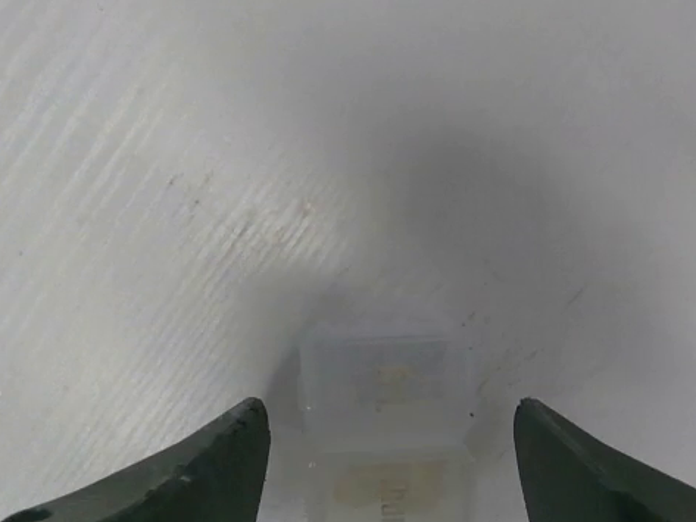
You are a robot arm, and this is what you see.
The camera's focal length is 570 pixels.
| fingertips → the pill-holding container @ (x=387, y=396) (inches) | 0.3 |
